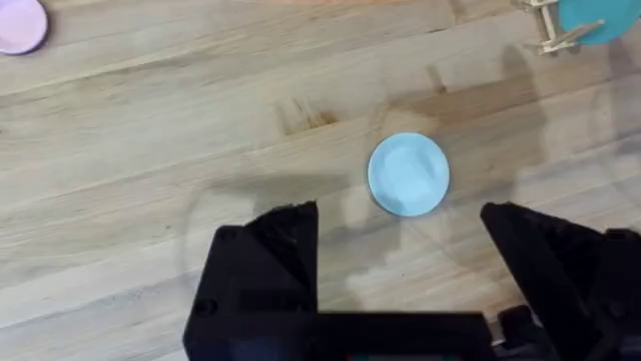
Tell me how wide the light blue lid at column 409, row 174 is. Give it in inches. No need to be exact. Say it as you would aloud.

Four inches.

